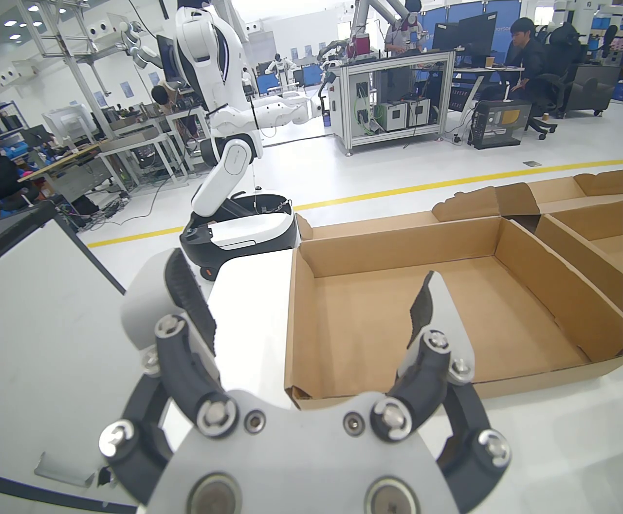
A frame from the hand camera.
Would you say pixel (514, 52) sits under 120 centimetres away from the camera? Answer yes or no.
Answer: No
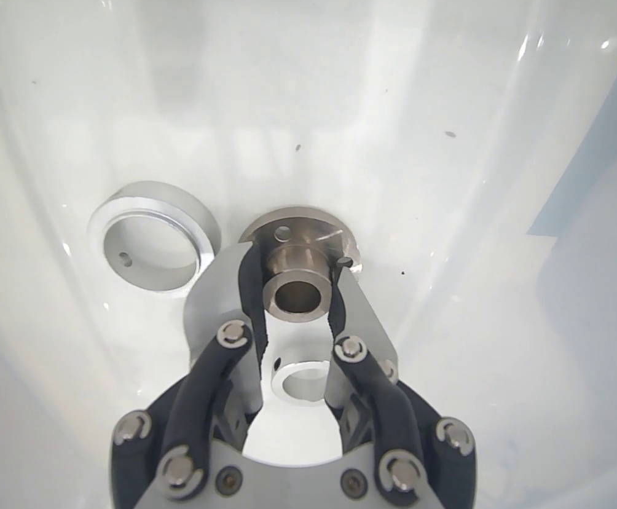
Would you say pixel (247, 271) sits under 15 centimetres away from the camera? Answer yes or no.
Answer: Yes
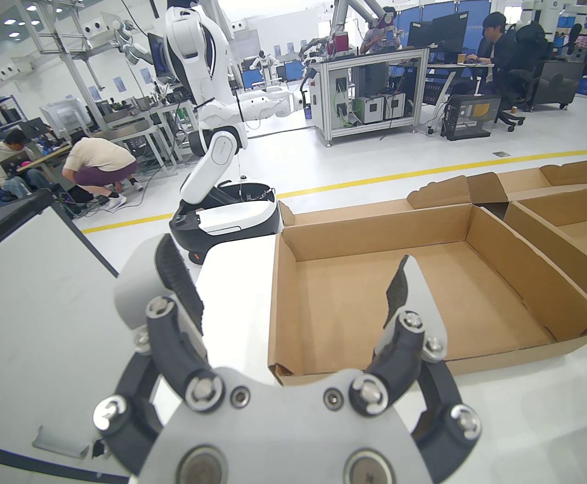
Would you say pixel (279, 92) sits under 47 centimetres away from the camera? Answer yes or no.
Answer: No
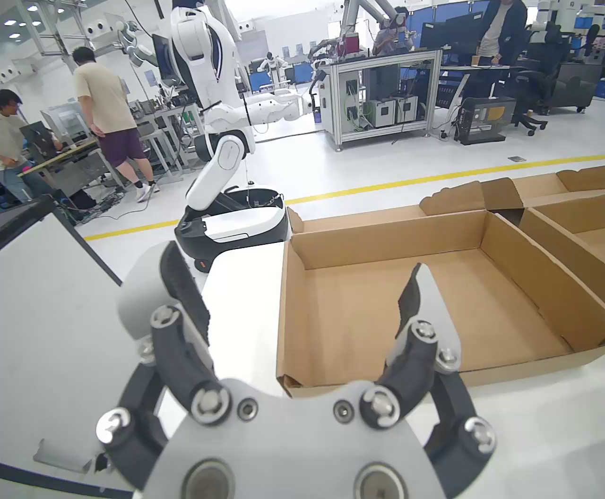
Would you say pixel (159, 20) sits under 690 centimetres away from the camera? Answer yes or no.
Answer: Yes
